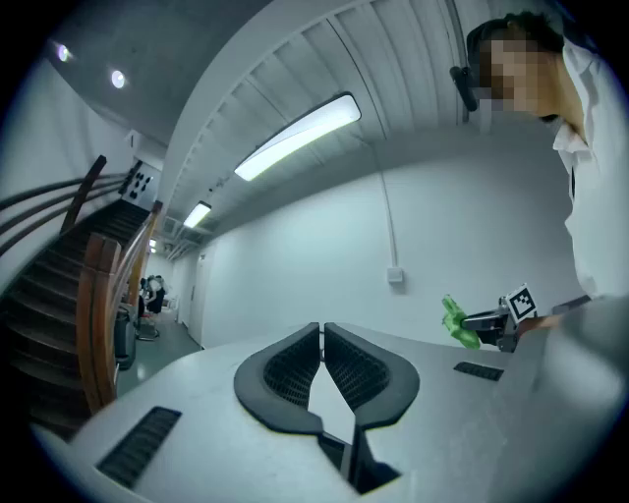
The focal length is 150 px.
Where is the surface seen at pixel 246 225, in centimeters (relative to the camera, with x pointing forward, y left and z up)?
(200.7, 101.0, 35.6)

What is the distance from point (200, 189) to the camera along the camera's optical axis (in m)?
1.855

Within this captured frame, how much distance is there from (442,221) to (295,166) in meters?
1.496

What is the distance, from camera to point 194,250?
349.5 cm

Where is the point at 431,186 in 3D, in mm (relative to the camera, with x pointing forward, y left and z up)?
(803, -771, 429)

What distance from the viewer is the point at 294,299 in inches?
47.00

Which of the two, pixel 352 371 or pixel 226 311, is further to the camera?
pixel 226 311

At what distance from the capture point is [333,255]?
109.3 cm

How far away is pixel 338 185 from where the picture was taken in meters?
1.257

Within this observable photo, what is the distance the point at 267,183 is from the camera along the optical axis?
180.6cm

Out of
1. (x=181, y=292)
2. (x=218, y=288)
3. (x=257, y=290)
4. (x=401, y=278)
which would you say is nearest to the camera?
(x=401, y=278)

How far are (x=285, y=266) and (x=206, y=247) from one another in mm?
2592

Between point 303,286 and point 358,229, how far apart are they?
617 mm

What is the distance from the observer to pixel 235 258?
1.939 meters

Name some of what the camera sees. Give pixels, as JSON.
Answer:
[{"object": "green cloth", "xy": [457, 323]}]

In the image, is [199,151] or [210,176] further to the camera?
[210,176]

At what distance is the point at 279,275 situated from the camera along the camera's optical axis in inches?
53.47

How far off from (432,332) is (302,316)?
885mm
